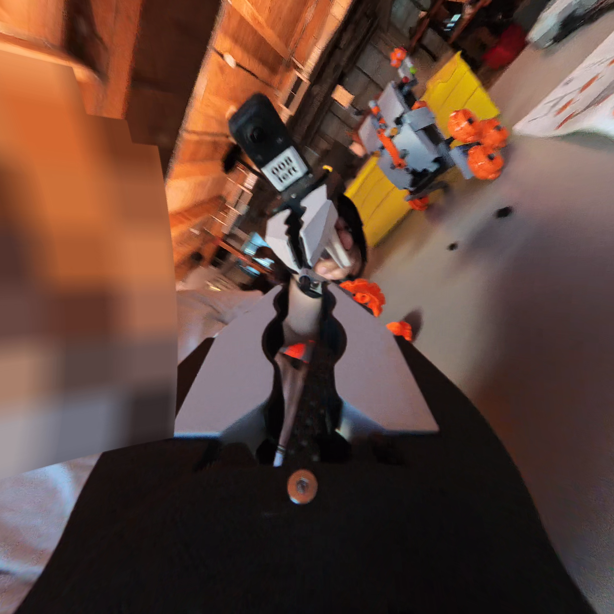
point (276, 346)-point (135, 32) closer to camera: Point (276, 346)
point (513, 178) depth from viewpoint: 24.8 centimetres
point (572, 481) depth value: 9.5 centimetres
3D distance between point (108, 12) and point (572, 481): 372.4 centimetres
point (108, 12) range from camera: 216.7 centimetres
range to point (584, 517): 8.8 centimetres
